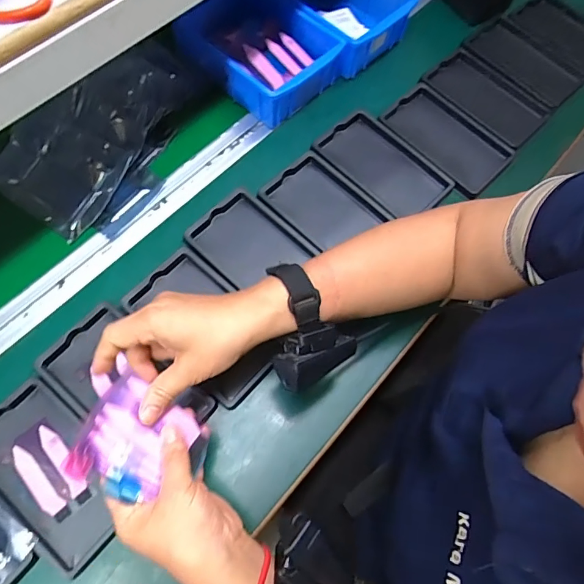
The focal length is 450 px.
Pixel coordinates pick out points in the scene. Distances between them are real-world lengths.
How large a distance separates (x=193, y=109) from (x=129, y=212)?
17.8 cm

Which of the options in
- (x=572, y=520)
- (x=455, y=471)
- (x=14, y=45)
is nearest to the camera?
(x=572, y=520)

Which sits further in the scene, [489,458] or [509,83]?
[509,83]

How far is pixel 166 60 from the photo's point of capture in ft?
1.965

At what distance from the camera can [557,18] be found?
26.26 inches

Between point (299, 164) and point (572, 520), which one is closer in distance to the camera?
point (572, 520)

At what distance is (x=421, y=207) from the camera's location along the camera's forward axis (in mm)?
534

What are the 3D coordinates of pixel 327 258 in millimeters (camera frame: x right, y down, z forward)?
(30, -29, 380)

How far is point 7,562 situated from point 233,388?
23.1cm

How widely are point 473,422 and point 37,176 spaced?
52.4cm

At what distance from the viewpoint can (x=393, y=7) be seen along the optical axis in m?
0.611

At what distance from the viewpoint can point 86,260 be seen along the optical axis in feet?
1.620

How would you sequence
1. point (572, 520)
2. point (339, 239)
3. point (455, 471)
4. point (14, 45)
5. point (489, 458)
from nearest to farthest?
1. point (572, 520)
2. point (489, 458)
3. point (455, 471)
4. point (14, 45)
5. point (339, 239)

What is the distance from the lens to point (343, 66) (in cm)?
58.6

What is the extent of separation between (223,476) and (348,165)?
14.60 inches

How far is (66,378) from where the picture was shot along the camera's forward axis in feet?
1.422

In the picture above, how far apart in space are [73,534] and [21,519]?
0.152ft

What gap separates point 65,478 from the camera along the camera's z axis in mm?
403

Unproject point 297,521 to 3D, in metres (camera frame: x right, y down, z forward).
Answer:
(0.004, 0.178, 0.345)

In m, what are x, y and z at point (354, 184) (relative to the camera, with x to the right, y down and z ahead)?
(0.074, -0.127, 0.529)

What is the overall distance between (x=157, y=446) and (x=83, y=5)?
0.333 m

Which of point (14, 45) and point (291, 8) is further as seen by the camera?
point (291, 8)

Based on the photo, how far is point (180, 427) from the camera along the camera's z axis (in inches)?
14.31
